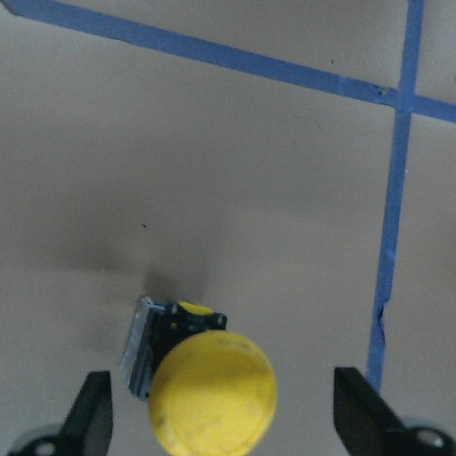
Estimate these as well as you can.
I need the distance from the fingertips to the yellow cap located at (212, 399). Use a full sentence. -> The distance from the fingertips to the yellow cap located at (212, 399) is 38 millimetres.
